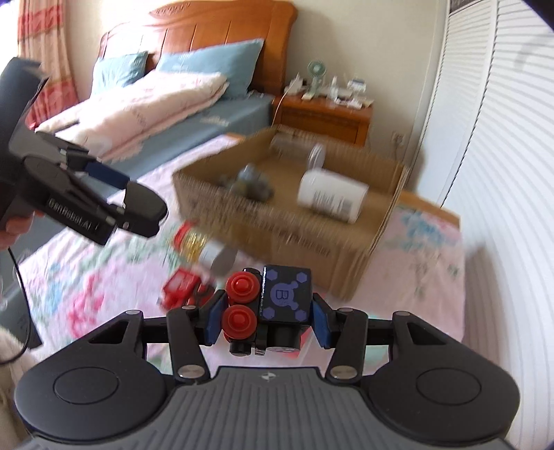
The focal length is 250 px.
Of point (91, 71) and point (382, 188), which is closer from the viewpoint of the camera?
point (382, 188)

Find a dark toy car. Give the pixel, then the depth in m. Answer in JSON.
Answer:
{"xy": [273, 304], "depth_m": 0.123}

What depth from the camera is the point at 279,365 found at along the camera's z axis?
21.2cm

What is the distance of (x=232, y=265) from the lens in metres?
0.29

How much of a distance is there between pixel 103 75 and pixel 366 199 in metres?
2.18

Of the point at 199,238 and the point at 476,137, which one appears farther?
the point at 476,137

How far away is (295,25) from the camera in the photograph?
110.6cm

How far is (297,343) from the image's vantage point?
0.12 metres

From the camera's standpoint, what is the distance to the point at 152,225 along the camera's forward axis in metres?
0.20

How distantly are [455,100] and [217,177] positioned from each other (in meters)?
0.98

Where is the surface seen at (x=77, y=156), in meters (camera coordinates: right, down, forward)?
(-0.181, -0.076, 0.185)

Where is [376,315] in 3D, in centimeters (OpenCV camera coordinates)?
(11.4, 8.3, 25.0)

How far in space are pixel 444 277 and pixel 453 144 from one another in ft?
2.38

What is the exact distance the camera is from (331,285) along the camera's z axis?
0.831 ft

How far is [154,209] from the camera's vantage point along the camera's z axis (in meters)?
0.21

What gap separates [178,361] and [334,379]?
0.04 meters

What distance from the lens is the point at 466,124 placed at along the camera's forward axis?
0.59 meters

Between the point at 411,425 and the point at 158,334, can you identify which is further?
the point at 158,334
